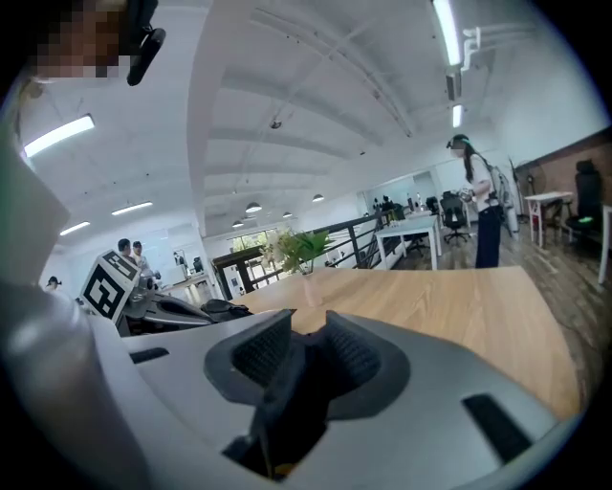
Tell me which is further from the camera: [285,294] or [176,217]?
[176,217]

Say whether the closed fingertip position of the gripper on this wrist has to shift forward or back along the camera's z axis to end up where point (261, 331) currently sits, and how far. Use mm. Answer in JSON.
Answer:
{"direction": "back", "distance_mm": 38}

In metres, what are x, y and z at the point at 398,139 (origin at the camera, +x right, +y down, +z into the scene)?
(3.104, -3.492, 3.879)

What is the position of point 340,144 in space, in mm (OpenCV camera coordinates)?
(1070, -3147, 4129)

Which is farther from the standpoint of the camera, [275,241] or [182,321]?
[275,241]

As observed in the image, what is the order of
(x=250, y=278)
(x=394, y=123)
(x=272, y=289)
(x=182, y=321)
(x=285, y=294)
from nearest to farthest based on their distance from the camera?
(x=182, y=321) → (x=285, y=294) → (x=272, y=289) → (x=250, y=278) → (x=394, y=123)

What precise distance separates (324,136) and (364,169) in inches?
90.38

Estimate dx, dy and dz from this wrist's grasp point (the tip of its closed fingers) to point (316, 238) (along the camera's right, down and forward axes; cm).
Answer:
(3.5, -6.0, 39.3)

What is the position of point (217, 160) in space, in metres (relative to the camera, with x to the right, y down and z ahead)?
(-2.520, -2.241, 3.332)

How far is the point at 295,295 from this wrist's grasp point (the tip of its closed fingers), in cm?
59.3

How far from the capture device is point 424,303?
33.2 cm

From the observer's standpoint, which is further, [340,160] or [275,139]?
[340,160]

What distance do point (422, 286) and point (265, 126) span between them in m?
3.923

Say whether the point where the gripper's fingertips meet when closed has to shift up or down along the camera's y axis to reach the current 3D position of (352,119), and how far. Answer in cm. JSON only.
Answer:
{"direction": "up", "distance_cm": 315.3}

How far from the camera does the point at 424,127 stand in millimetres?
3050

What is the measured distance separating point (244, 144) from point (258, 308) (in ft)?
13.292

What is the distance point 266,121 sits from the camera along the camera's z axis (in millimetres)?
2594

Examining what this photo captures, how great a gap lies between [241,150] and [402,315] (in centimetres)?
452.2

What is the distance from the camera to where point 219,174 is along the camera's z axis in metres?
3.625

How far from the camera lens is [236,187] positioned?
4615 mm

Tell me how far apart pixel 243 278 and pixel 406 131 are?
5.548 m

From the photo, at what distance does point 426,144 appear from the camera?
3.309 metres

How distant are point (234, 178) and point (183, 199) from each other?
69.55 inches

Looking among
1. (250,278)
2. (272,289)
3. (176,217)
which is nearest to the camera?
(272,289)

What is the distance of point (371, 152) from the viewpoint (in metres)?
4.706

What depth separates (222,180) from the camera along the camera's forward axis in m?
3.963

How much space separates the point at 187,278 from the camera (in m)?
1.931
